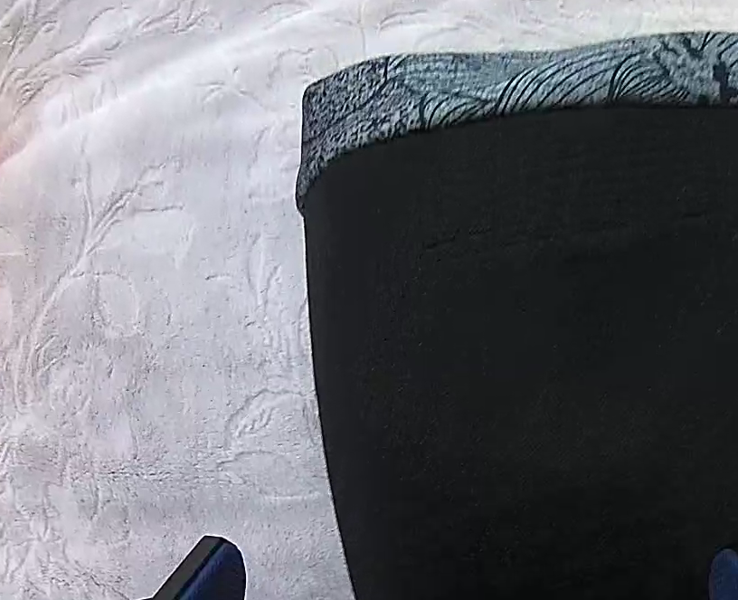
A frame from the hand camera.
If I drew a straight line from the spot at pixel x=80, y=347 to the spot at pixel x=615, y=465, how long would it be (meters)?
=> Just about 0.192 m.
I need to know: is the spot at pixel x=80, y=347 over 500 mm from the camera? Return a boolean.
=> false
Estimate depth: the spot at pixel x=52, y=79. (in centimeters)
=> Looks like 25.0 cm.
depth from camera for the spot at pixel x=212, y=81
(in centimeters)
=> Approximately 21.7 cm.
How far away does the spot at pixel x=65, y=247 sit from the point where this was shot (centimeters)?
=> Estimated at 21.4 cm.
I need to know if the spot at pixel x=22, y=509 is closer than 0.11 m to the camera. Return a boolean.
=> false
